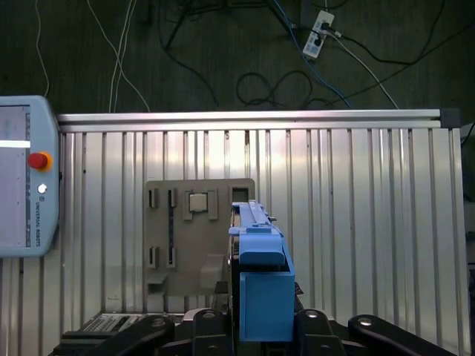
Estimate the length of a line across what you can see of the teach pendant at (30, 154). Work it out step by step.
Physical size ≈ 29.5 cm
Edges: (30, 96), (30, 256)
Size in pixels = 256 - 96 = 160 px
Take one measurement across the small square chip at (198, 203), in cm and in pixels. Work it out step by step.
Physical size ≈ 3.4 cm
Edges: (198, 193), (198, 211)
Size in pixels = 211 - 193 = 18 px
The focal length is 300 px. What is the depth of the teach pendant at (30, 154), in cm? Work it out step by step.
Distance from the camera = focal length × physical size / size in pixels = 300 × 29.5 / 160 = 55.3 cm
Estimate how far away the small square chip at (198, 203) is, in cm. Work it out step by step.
Distance from the camera = focal length × physical size / size in pixels = 300 × 3.4 / 18 = 56.7 cm
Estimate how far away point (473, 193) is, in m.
1.412
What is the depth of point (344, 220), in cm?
56.6
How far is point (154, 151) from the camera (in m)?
0.574
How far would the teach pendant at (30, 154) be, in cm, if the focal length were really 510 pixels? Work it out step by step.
Distance from the camera = focal length × physical size / size in pixels = 510 × 29.5 / 160 = 94.0 cm
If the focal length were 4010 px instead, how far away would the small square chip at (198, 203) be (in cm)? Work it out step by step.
Distance from the camera = focal length × physical size / size in pixels = 4010 × 3.4 / 18 = 757.4 cm
